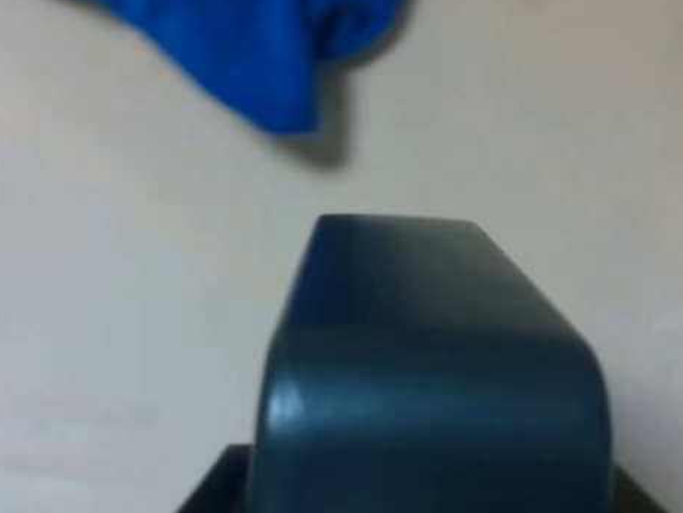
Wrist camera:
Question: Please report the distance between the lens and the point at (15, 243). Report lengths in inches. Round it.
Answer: approximately 15 in

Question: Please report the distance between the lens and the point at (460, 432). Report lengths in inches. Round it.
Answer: approximately 3 in

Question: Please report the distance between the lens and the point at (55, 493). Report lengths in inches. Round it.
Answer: approximately 15 in

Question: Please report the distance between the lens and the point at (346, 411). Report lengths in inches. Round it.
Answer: approximately 3 in

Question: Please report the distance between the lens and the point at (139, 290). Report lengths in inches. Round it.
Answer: approximately 15 in

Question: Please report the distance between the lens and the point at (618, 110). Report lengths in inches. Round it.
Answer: approximately 14 in

